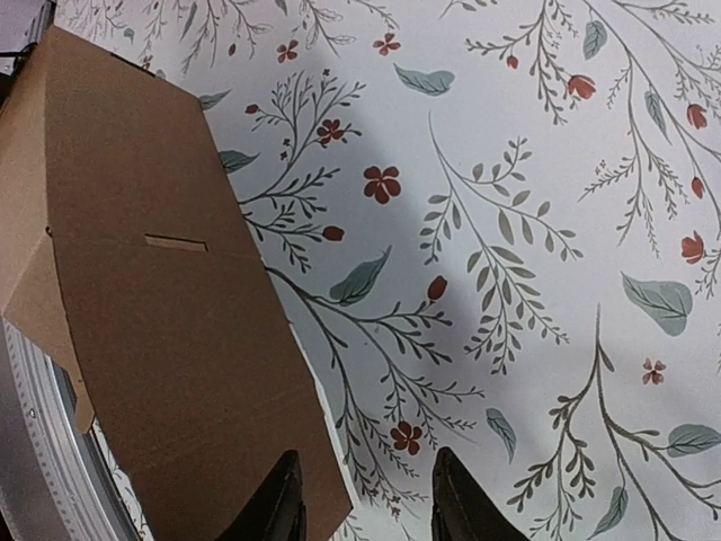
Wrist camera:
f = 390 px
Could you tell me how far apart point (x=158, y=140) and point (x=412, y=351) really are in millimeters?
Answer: 138 mm
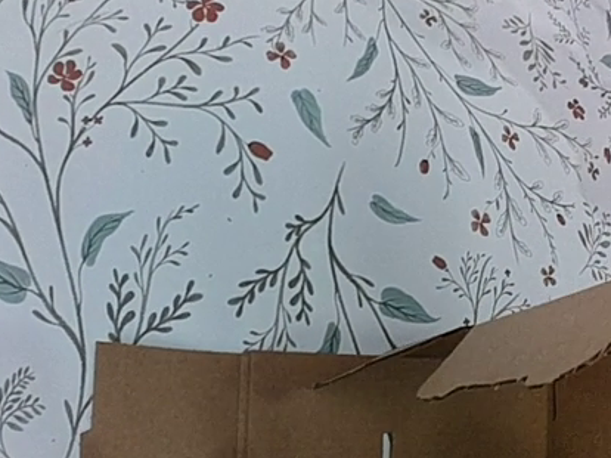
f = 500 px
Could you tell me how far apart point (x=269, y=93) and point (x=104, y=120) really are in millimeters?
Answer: 77 mm
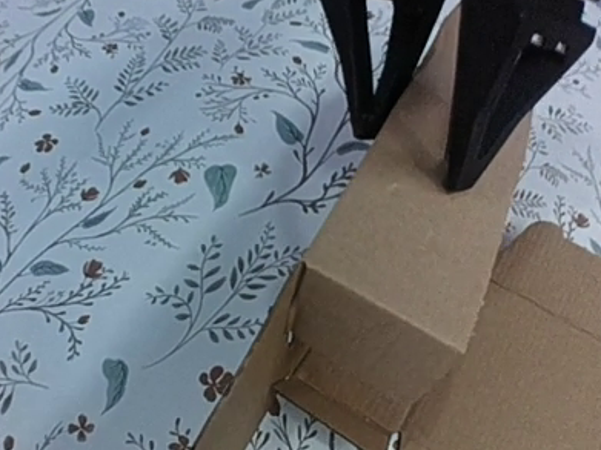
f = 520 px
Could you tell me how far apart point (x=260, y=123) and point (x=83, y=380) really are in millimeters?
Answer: 194 mm
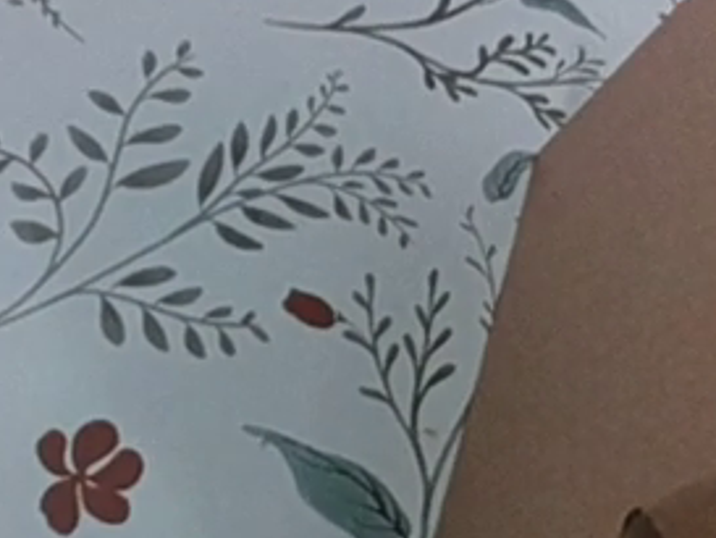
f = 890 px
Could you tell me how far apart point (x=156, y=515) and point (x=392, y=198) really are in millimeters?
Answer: 77 mm
